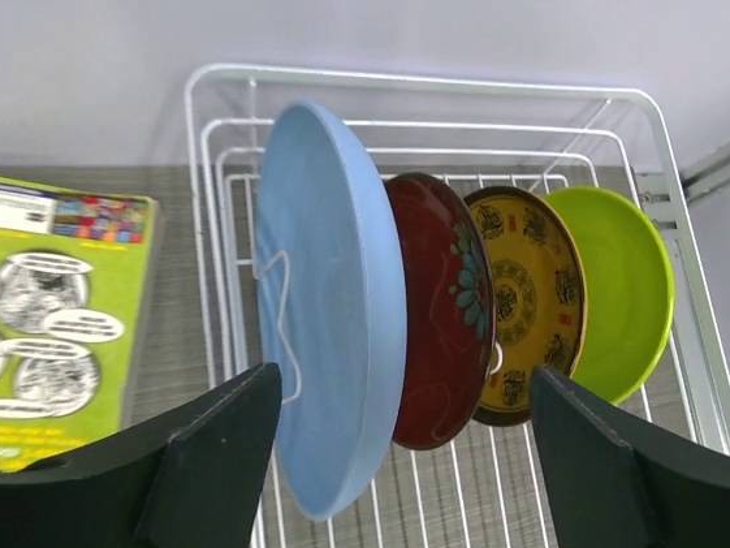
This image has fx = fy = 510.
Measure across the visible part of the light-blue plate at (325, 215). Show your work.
Real size ≈ 15.9 cm
Opposite edges: (320, 107), (344, 507)
Size in pixels = √((344 − 320)² + (507 − 107)²) = 401 px
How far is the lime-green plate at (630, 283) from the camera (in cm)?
32.2
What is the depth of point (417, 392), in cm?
28.6
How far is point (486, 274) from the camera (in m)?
0.241
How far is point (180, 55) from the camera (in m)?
0.260
